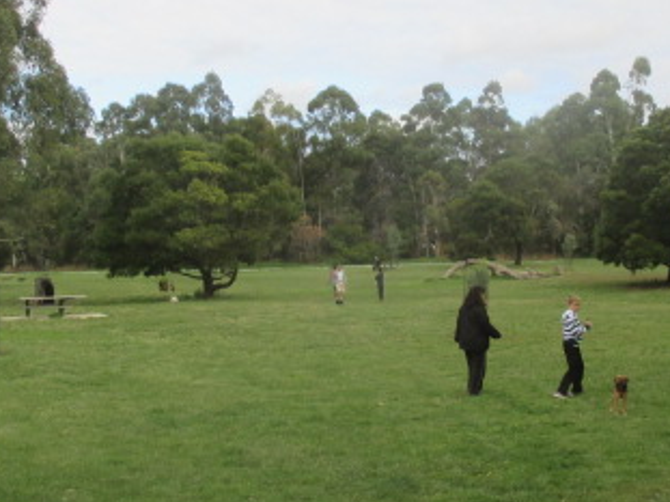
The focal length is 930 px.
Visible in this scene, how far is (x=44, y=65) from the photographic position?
3683 centimetres

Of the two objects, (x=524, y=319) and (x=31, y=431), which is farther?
(x=524, y=319)

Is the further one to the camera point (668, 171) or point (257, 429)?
point (668, 171)

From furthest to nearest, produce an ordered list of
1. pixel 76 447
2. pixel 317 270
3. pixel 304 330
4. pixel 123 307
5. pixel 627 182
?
pixel 317 270 → pixel 627 182 → pixel 123 307 → pixel 304 330 → pixel 76 447

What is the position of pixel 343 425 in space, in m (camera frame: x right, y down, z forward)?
(0.11, 1.99, 10.68)

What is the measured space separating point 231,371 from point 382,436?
587 cm

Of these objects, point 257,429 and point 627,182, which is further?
point 627,182

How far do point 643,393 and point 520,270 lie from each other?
152ft

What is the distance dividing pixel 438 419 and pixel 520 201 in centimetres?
5907

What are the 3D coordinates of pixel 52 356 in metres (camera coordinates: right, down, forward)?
(-5.21, 1.96, 17.89)

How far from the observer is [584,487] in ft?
25.6

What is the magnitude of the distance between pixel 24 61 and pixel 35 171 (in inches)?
172

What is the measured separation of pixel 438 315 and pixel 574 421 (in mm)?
16066

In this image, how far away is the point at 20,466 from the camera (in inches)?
355

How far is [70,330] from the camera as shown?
23.6 m

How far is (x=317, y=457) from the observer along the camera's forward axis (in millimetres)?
9116

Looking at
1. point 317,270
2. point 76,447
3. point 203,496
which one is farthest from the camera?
point 317,270

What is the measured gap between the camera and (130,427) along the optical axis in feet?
35.6

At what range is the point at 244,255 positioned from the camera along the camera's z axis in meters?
39.4

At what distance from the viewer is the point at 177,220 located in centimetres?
3705

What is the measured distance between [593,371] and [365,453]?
6.45 m

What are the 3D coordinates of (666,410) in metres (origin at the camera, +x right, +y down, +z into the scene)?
(4.05, 1.95, 11.03)

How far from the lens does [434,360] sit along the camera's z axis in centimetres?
1624
